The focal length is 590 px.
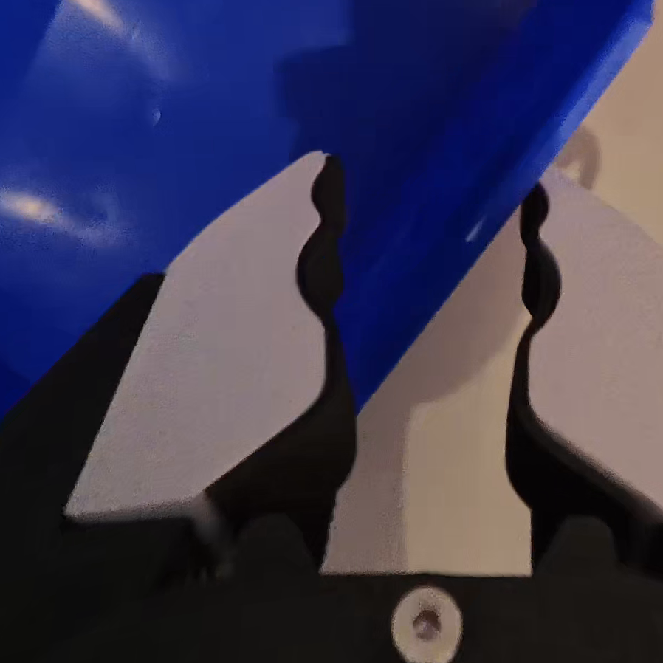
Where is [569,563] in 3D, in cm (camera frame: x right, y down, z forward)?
(2.3, 2.1, 5.9)

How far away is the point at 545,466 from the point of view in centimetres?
7.1

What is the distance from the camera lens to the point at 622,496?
0.063 meters

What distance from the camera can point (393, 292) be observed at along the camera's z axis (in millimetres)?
160

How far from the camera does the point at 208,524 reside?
0.229 feet

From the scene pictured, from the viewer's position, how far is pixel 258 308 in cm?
8.9

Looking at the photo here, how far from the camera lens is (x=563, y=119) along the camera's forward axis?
106 millimetres

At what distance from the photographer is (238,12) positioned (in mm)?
196

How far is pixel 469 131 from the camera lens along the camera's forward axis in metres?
0.165

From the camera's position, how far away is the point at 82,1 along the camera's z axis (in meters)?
0.208
